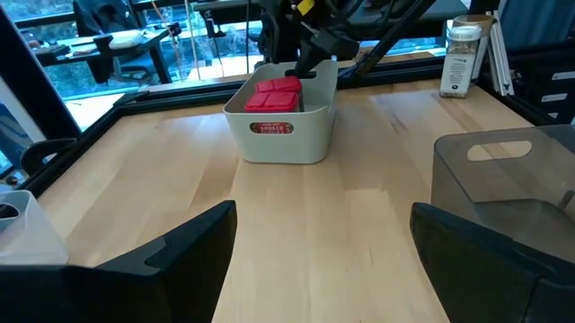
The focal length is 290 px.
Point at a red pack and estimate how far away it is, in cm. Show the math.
Location: (274, 102)
Edge pixels: (247, 102), (297, 102)
Size in pixels = 297 - 247 = 50 px
Real size ≈ 6.4 cm
Depth = focal length · real size / size in pixels = 290 · 6.4 / 50 = 37.1 cm
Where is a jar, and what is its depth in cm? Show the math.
Location: (464, 35)
Edge pixels: (455, 97), (465, 26)
Size in pixels = √((465 - 455)² + (97 - 26)²) = 72 px
Real size ≈ 10.9 cm
Depth = focal length · real size / size in pixels = 290 · 10.9 / 72 = 43.9 cm
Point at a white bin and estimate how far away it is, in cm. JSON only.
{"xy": [300, 147], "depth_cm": 36.7}
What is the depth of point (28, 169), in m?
0.450
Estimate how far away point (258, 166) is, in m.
0.401
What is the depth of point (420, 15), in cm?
50.7
